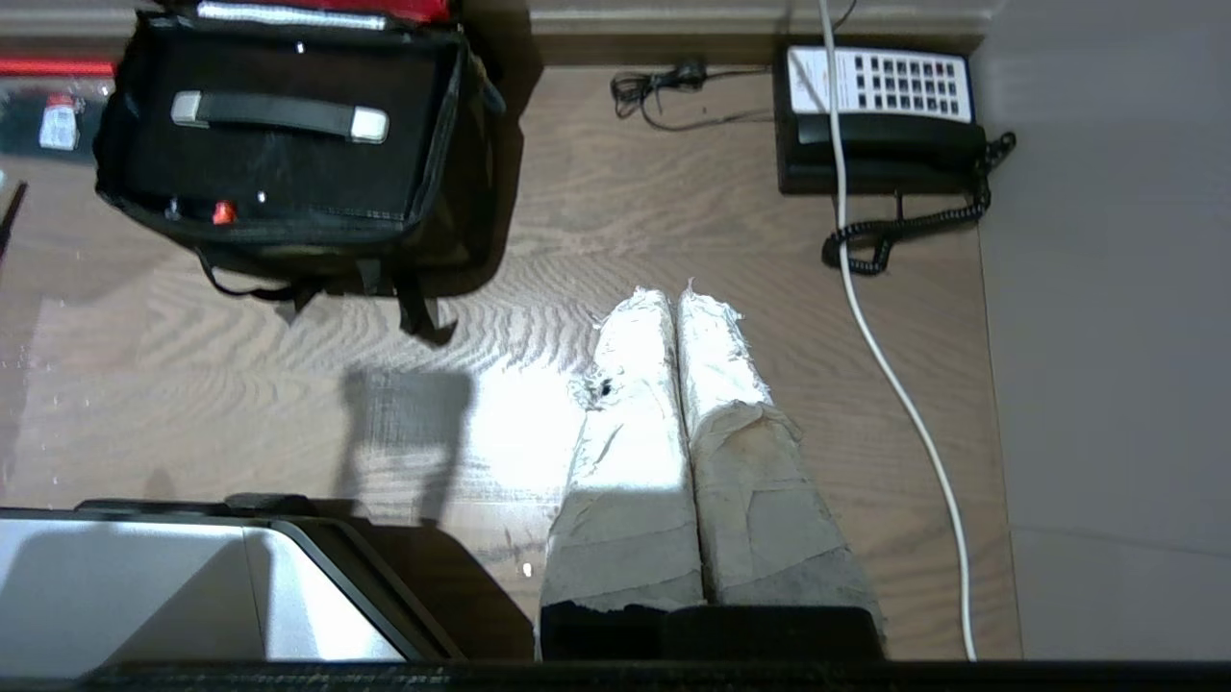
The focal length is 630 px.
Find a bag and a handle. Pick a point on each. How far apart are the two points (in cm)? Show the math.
Bag: at (292, 142), depth ≈ 55.8 cm
Handle: at (203, 109), depth ≈ 55.7 cm
Gap across the image ≈ 8.6 cm
Depth gap = 55.8 - 55.7 = 0.1 cm
Straight-line distance = sqrt(gap across the image^2 + depth gap^2) = sqrt(8.6^2 + 0.1^2) = 8.6 cm
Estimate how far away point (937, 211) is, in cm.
68.5
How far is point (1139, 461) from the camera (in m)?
0.47
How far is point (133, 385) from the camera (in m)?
0.68
